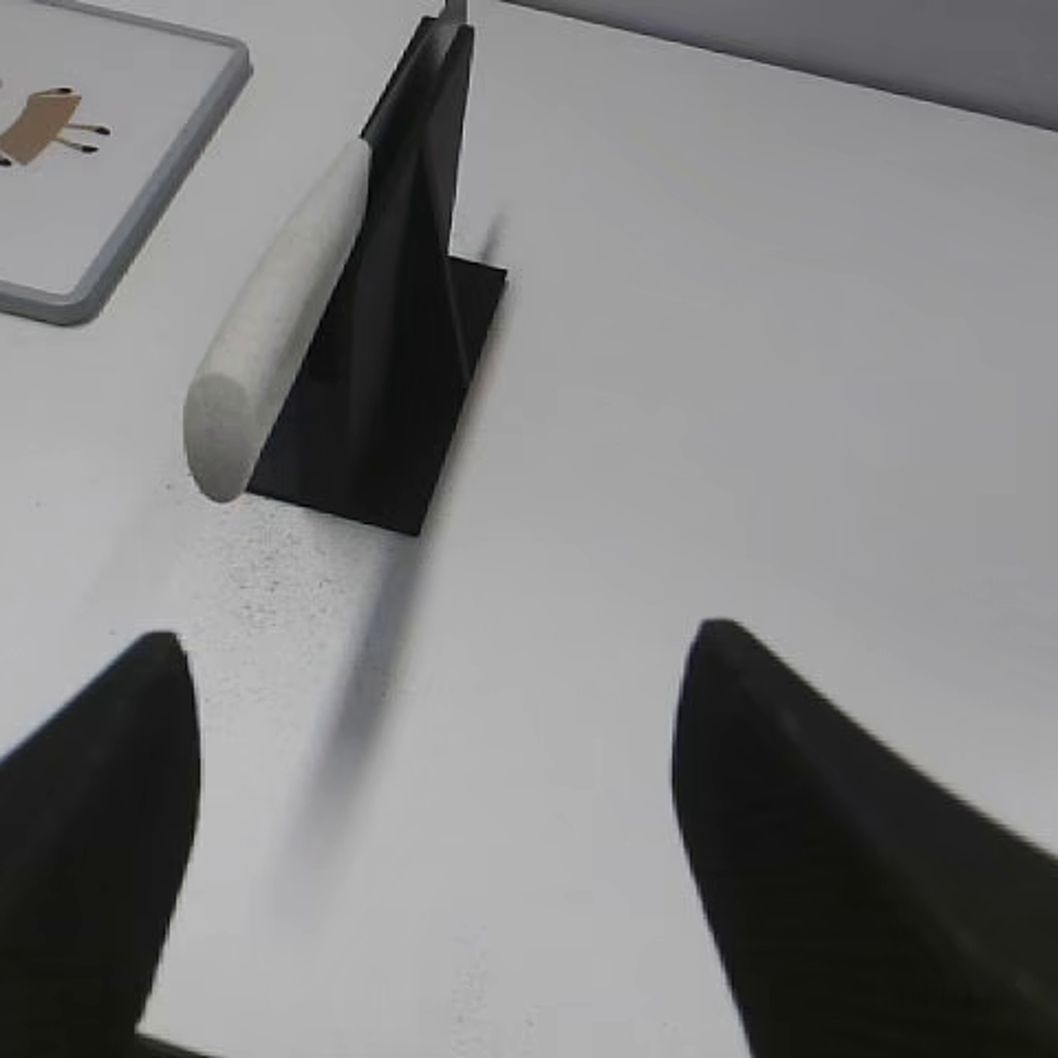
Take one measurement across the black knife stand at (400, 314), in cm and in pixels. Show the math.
Physical size ≈ 16.7 cm
Edge pixels: (335, 513), (464, 120)
Apparent size = √((464 − 335)² + (513 − 120)²) = 414 px
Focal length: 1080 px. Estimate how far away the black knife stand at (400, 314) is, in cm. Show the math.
Distance from the camera = focal length × physical size ÷ apparent size = 1080 × 16.7 ÷ 414 = 43.6 cm
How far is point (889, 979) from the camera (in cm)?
7.6
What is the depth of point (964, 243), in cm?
54.9
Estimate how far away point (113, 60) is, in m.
0.56
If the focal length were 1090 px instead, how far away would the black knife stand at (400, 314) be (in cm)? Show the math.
Distance from the camera = focal length × physical size ÷ apparent size = 1090 × 16.7 ÷ 414 = 44.0 cm
